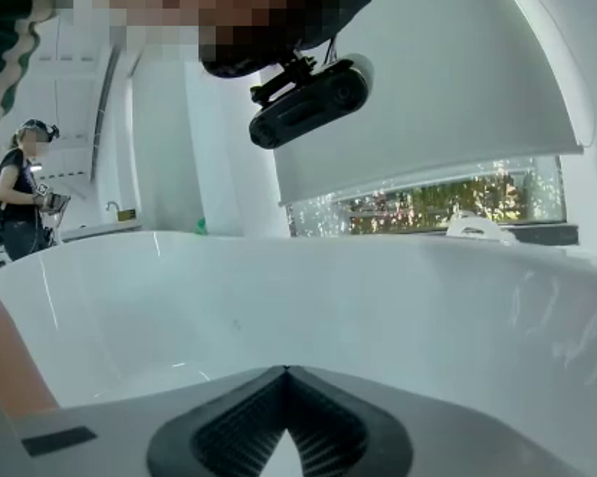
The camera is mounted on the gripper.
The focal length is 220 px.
Tell me whether the spot at 463,154 is closer to the camera than the spot at 284,174. Answer: Yes
Who is nearer to the camera, the spot at 475,132 or the spot at 308,167? Answer: The spot at 475,132, it seems.
What's the distance to the spot at 442,91 from the camera position? Answer: Approximately 36.8 cm.
The spot at 262,187 vs the spot at 389,134: is the first one farther from the camera? Answer: Yes
